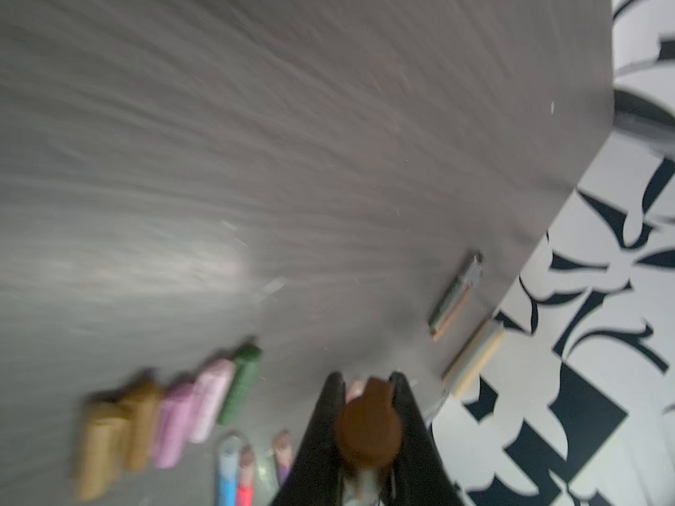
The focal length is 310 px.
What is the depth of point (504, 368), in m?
0.783
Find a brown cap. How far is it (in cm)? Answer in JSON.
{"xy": [368, 423], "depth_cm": 7.0}
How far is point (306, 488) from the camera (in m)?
0.055
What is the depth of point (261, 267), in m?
0.184
